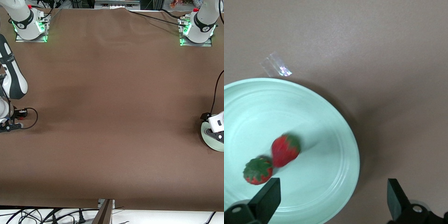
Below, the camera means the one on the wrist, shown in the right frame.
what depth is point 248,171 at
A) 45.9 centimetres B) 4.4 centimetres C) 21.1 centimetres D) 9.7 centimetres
C
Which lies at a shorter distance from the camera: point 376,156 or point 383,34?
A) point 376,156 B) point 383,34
B
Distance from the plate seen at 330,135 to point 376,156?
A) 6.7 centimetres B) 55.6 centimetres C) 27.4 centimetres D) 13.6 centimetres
A
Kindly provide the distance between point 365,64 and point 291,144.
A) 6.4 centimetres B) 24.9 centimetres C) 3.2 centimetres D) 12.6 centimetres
D
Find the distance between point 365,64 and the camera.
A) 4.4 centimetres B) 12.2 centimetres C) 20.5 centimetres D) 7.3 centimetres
C
